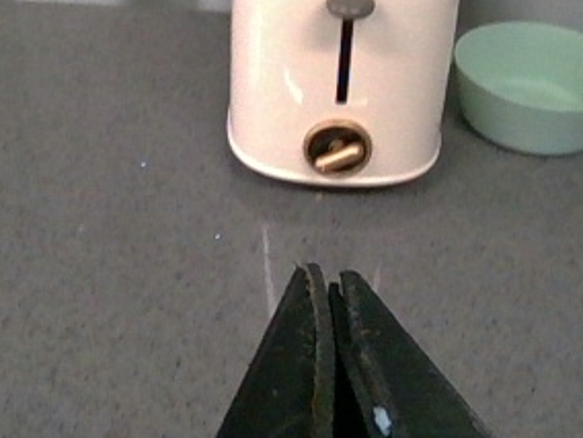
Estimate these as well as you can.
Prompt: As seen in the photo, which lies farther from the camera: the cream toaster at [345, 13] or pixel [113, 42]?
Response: Pixel [113, 42]

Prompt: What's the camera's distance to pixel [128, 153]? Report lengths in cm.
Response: 54.2 cm

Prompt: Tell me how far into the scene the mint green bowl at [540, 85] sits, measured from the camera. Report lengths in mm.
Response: 621 mm

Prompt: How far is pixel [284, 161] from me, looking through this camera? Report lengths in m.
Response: 0.487 m

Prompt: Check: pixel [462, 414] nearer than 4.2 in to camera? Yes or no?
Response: Yes

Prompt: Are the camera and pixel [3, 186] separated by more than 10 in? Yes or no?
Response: Yes

